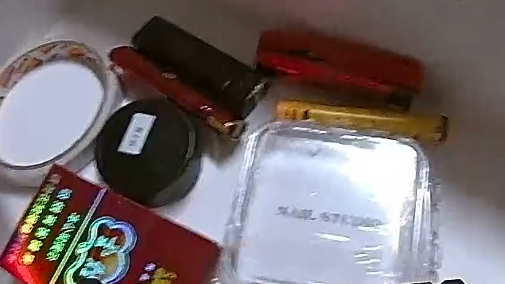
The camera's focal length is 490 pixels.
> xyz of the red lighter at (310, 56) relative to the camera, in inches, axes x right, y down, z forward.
(0.7, -1.9, 9.1)
